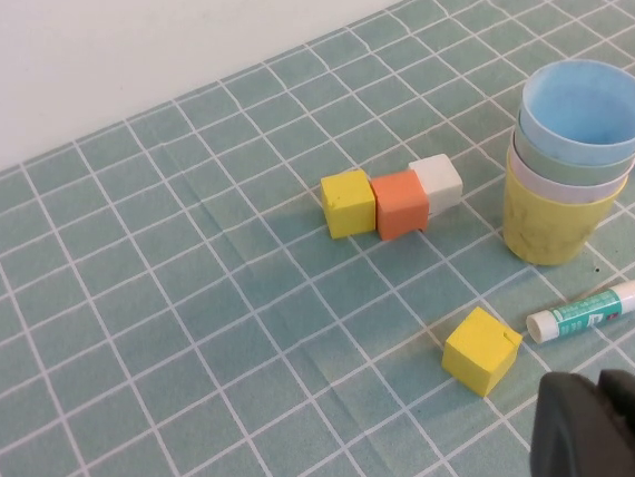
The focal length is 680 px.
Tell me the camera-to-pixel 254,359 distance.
~46.8 cm
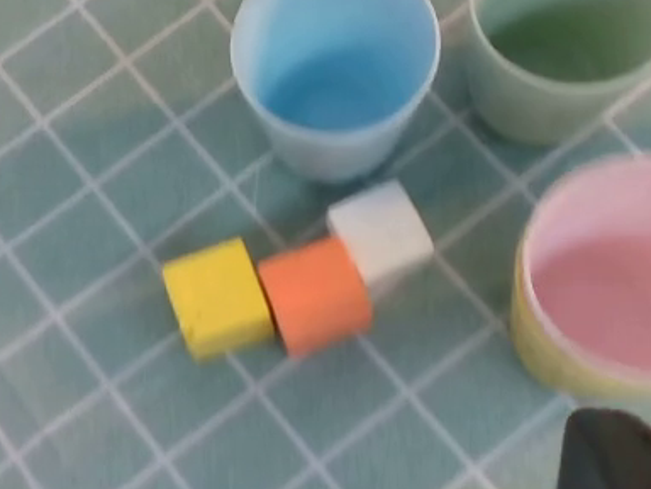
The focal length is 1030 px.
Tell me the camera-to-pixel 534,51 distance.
~47.7 cm
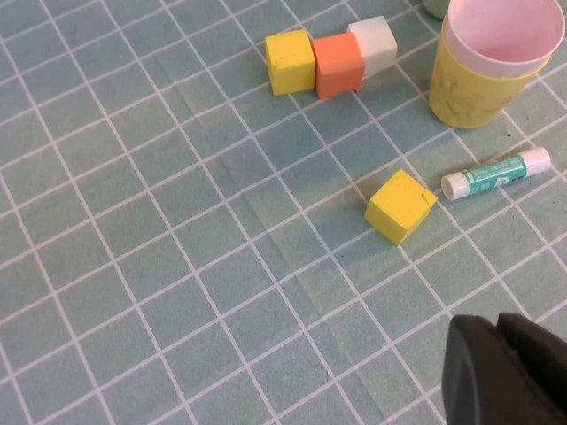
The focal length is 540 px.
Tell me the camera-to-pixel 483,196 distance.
~42.5 cm
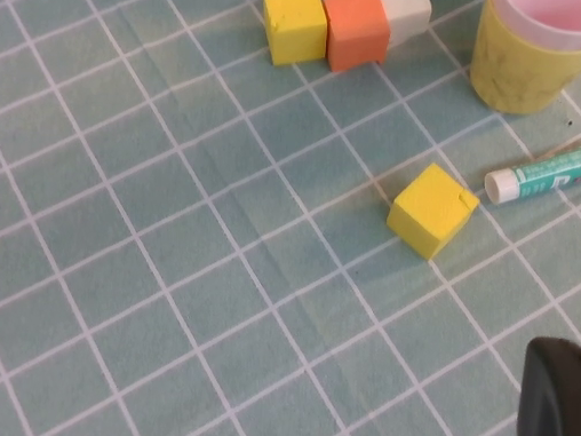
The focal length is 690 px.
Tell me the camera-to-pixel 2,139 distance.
~44.2 cm
